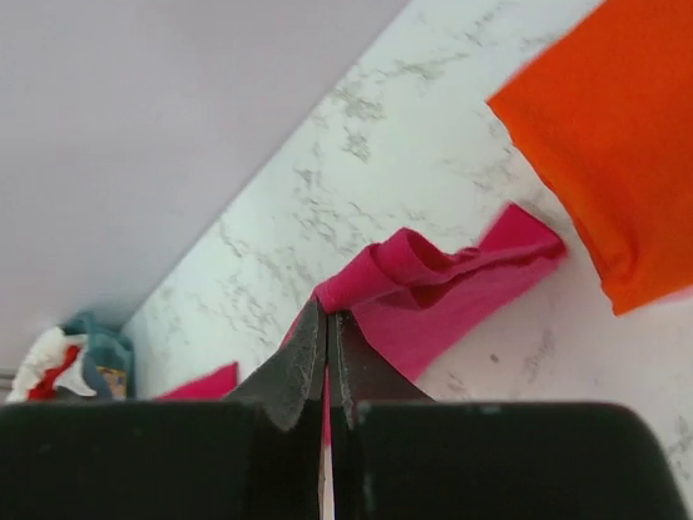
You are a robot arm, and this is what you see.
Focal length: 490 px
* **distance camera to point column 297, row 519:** 2.5 in
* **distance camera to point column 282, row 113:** 24.1 in
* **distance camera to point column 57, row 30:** 17.8 in
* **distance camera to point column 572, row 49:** 13.2 in
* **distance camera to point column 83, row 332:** 31.6 in
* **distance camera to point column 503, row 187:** 15.7 in
